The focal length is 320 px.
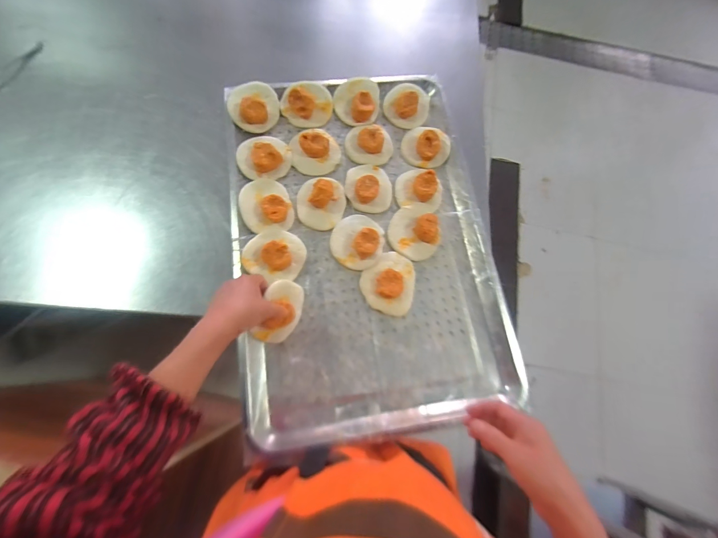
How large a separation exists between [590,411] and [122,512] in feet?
4.738

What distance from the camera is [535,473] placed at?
0.914 ft

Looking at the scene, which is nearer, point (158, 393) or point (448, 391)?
point (158, 393)

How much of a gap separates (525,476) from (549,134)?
1.774 m

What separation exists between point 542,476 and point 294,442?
0.272 meters

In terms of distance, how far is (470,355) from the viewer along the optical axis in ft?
1.503

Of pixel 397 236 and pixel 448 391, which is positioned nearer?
pixel 448 391

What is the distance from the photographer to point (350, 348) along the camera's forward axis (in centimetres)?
45.7

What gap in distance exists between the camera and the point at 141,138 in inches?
22.04

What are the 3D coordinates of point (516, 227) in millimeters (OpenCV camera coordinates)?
(667, -177, 1360)

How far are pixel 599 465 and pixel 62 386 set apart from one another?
1624mm

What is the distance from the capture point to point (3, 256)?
0.480 metres

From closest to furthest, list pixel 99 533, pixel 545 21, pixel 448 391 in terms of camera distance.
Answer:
pixel 99 533, pixel 448 391, pixel 545 21

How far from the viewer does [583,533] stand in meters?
0.254

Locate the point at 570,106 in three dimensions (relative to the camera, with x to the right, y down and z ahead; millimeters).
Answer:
(1017, -781, 1542)

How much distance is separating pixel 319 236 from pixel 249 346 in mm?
191

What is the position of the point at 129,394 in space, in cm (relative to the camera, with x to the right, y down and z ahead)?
(-19.1, 10.4, 26.7)

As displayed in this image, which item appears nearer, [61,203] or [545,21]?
[61,203]

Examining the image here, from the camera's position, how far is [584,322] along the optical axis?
1.297 m

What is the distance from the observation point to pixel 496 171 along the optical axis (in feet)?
4.671

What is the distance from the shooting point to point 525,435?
305 millimetres

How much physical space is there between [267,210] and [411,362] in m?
0.307

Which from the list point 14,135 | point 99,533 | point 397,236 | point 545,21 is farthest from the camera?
point 545,21
